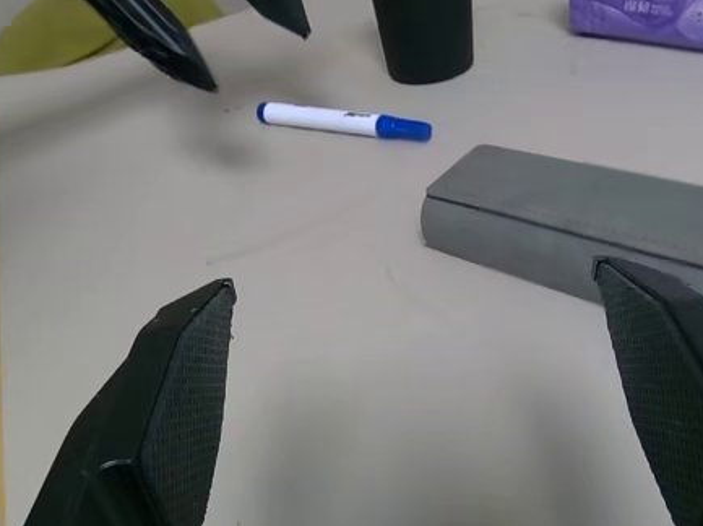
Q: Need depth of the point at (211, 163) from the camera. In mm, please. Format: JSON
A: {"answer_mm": 401}
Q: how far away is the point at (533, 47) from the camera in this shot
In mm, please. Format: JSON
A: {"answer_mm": 452}
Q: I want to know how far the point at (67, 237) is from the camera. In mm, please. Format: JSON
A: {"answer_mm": 360}
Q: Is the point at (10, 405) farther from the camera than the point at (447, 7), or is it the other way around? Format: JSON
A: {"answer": "point at (447, 7)"}
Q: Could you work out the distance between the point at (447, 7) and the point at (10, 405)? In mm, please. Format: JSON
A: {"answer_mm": 334}
